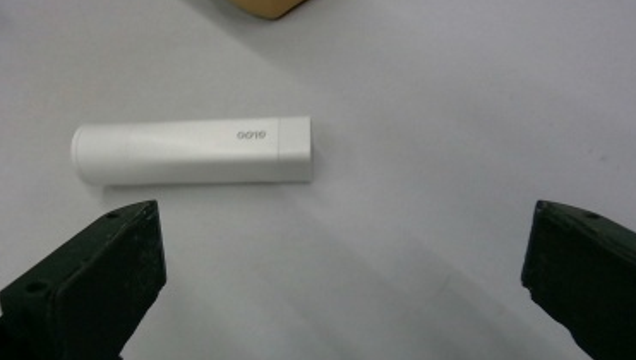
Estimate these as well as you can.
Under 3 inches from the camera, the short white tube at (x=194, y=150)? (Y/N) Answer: N
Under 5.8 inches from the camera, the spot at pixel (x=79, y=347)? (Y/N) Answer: Y
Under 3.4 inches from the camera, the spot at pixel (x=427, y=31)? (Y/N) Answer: N
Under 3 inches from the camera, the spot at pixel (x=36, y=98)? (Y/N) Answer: N
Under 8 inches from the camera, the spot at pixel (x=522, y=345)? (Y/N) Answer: Y
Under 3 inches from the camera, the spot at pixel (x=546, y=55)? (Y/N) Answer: N
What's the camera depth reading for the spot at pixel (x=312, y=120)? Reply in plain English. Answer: Somewhere near 6.3 inches.
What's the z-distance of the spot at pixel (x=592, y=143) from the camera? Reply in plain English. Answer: 5.9 inches.
